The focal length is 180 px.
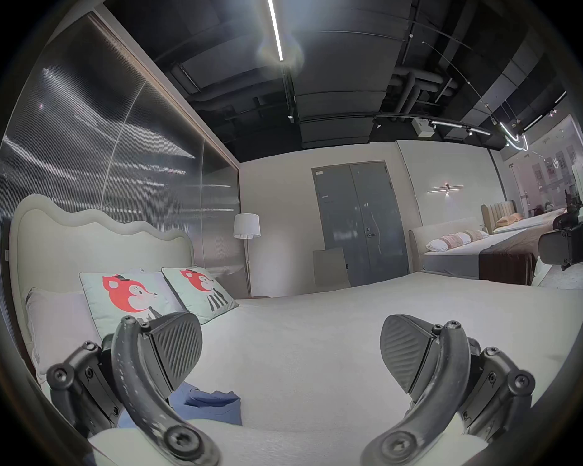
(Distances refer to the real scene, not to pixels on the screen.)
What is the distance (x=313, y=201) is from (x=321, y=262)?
4.296ft

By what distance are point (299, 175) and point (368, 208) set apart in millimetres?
1350

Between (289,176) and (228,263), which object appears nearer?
(228,263)

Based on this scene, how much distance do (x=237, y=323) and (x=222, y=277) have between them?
1446 millimetres

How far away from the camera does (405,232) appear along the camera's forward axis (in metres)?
2.73

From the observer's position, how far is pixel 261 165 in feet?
10.52

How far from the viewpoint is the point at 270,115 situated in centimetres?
318.9

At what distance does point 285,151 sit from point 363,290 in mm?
2928

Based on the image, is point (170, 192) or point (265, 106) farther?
point (265, 106)

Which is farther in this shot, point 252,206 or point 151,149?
point 252,206

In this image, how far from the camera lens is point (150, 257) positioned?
0.98 metres

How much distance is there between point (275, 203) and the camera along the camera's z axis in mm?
3058

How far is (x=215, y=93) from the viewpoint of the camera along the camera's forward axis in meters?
2.13

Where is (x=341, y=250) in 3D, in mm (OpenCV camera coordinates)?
(583, 207, 2021)

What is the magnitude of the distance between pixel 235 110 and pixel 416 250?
168.10 inches

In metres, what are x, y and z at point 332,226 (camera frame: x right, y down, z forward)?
(0.689, -0.117, 2.902)

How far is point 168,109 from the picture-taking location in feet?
4.22

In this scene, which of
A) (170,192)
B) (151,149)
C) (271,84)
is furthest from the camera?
(271,84)

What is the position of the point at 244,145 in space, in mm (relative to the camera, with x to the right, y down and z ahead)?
(-979, -1842, 3337)

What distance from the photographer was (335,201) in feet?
9.68

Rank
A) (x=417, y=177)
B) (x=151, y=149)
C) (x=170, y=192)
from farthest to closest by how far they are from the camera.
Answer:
1. (x=417, y=177)
2. (x=170, y=192)
3. (x=151, y=149)

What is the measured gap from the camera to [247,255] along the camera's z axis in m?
2.95

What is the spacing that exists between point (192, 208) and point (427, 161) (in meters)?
4.25
